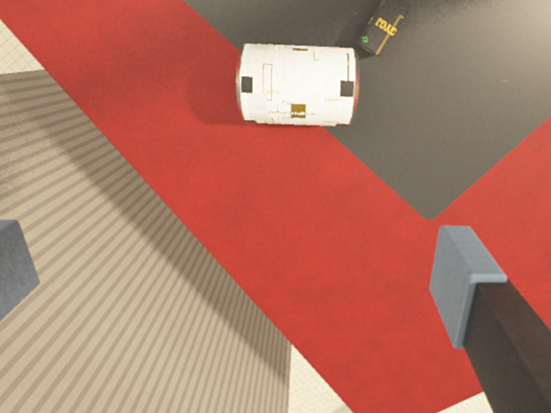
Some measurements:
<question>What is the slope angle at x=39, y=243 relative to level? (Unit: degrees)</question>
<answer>90 degrees</answer>
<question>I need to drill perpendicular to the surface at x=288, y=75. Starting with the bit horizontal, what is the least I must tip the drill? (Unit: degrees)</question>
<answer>70 degrees</answer>
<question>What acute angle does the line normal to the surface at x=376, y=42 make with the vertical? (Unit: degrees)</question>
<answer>0 degrees</answer>
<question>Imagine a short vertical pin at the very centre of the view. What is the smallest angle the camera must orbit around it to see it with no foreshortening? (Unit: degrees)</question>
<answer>65 degrees</answer>
